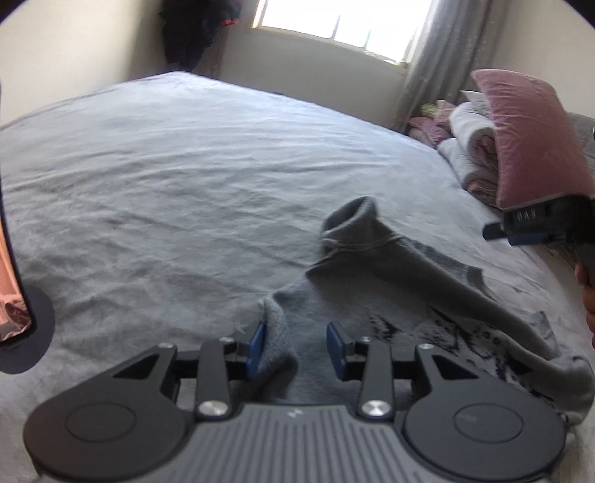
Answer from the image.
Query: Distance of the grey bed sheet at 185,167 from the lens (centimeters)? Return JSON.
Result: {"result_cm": 37.5}
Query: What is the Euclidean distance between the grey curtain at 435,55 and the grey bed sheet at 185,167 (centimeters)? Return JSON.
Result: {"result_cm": 223.6}
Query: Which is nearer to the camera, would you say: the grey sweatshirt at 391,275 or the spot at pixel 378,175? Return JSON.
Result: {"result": "grey sweatshirt at 391,275"}
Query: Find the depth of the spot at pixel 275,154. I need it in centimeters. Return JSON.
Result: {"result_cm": 50.5}
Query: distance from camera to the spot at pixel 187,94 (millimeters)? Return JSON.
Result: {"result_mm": 813}
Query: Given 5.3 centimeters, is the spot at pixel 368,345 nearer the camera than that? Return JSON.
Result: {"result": false}
